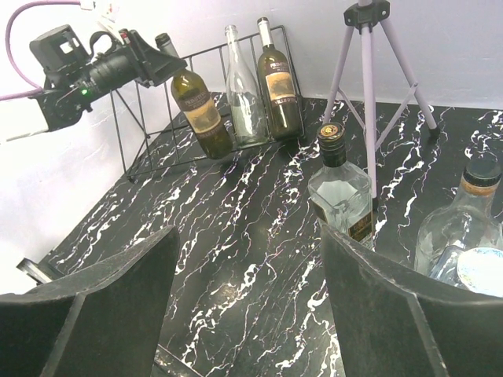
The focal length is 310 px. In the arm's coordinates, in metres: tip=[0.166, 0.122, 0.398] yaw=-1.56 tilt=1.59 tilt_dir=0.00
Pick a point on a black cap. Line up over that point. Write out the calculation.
Black cap: pixel (332, 148)
Spot straight below the gripper: below the image
Gap right in the image ≈ 0.056 m
Gap up in the image ≈ 0.177 m
Image right, in the arm's axes = (cos(yaw), sin(yaw)) = (cos(-1.56), sin(-1.56)) = (0.011, -1.000)
Image up, in the arm's axes = (-sin(yaw), cos(yaw)) = (1.000, 0.011)
Move = gap right * image right + gap up * image up = 0.056 * (0.011, -1.000) + 0.177 * (1.000, 0.011) = (0.178, -0.054) m
New position = tip + move = (0.166, 0.122) + (0.178, -0.054) = (0.344, 0.068) m
Length of the move = sqrt(0.178^2 + (-0.054)^2) = 0.186 m
Lined up to begin with (within 0.02 m)? 0.186 >= 0.02, so no
